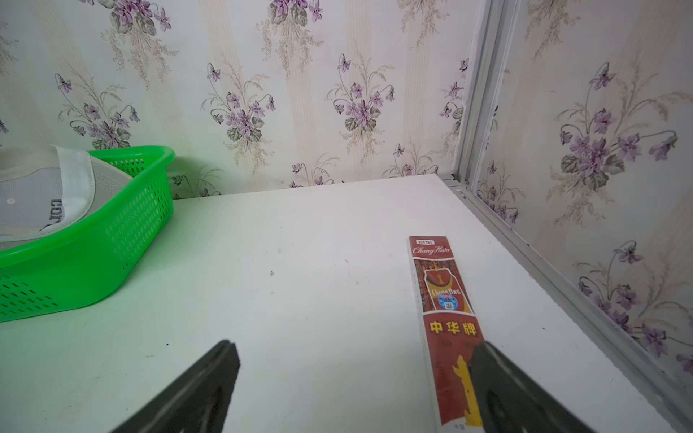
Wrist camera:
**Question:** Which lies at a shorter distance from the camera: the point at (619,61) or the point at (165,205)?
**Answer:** The point at (619,61)

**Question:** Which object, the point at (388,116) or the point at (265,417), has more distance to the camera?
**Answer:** The point at (388,116)

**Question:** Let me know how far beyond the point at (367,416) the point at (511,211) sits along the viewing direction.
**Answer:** 24.7 centimetres

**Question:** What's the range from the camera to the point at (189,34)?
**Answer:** 37.9 centimetres

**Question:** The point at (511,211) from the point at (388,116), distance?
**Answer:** 27.2 centimetres

